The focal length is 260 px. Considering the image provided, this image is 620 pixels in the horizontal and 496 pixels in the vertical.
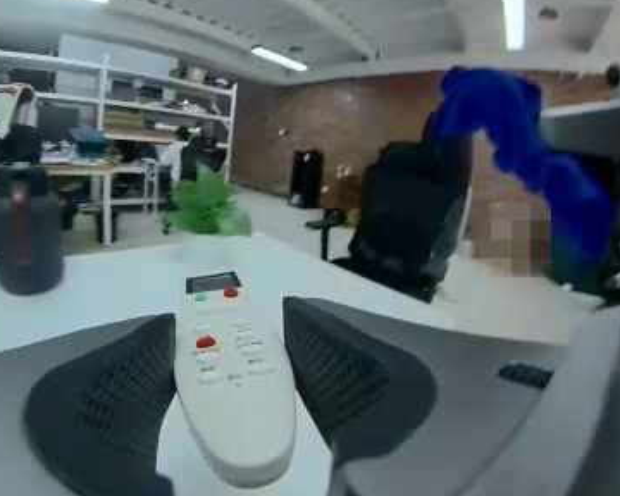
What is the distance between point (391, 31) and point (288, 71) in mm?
2505

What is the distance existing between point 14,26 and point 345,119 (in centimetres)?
546.3

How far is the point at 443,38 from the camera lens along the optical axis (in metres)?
3.006

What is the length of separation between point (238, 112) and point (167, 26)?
3388mm

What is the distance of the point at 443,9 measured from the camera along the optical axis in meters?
2.100

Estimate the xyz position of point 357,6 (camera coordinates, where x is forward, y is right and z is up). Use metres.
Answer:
(2.358, 0.797, 2.789)

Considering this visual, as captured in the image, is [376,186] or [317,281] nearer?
[317,281]

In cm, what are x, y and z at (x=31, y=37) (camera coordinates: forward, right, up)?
(143.6, -382.5, 283.7)

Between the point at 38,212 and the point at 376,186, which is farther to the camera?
the point at 376,186

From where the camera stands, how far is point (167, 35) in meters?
2.512

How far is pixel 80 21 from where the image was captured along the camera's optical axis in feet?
4.988

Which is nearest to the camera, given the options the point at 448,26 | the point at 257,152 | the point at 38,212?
the point at 38,212

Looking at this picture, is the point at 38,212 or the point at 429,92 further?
the point at 429,92

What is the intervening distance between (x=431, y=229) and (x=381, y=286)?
83.4 centimetres

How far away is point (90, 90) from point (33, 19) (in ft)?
5.896

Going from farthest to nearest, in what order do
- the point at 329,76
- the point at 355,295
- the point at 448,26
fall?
the point at 329,76
the point at 448,26
the point at 355,295

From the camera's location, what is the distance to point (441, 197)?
128.9 cm

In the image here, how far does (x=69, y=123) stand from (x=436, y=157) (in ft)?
9.768

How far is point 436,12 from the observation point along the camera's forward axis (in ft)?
7.301

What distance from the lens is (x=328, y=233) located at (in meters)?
1.461

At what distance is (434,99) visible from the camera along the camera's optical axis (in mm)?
3534

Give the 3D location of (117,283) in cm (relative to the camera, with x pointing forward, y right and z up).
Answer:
(40.7, -34.6, -8.7)

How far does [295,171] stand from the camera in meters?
4.790
